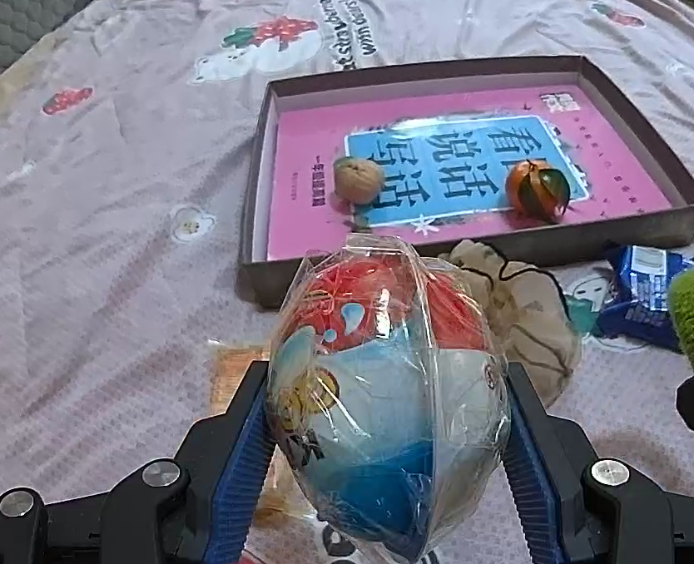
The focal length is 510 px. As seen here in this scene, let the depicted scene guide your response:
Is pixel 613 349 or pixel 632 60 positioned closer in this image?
pixel 613 349

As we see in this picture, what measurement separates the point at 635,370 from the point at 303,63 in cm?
43.4

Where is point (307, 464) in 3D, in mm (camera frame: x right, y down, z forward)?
(-8, 34, 91)

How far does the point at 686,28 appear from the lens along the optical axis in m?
0.492

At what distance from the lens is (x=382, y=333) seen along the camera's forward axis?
0.092m

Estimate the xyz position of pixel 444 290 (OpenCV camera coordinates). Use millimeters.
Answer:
(19, 2, 101)

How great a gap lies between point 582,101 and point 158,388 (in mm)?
410

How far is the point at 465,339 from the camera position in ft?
0.312

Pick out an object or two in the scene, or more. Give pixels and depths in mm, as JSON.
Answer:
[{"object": "wrapped ball", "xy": [388, 403], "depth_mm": 87}, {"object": "tray", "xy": [650, 137], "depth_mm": 332}, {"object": "walnut", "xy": [359, 179], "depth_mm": 335}, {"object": "small orange", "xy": [537, 189], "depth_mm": 300}, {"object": "bedspread", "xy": [26, 295], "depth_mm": 317}]

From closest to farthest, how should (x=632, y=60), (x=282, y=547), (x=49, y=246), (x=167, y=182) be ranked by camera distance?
(x=282, y=547), (x=49, y=246), (x=167, y=182), (x=632, y=60)

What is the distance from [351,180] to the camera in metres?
0.336

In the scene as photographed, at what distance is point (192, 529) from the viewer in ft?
0.239

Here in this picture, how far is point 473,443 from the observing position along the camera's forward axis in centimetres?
9.0

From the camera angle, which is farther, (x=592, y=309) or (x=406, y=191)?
(x=406, y=191)

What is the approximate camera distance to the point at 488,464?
9.4 cm

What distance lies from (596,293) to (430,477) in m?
0.228

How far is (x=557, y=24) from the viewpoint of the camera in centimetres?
52.1

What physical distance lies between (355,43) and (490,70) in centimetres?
17.1
